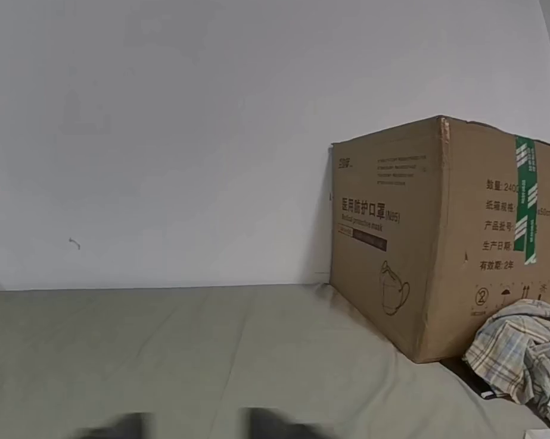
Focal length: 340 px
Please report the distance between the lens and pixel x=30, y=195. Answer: Pixel x=30, y=195 sits 0.996 m from the camera.
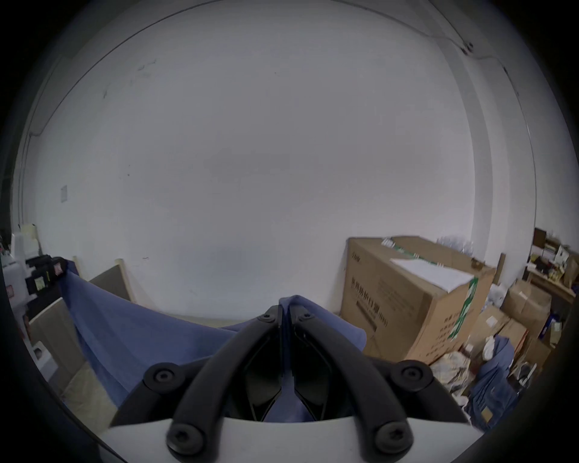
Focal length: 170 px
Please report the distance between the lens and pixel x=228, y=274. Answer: Pixel x=228, y=274 sits 0.897 m from the camera.
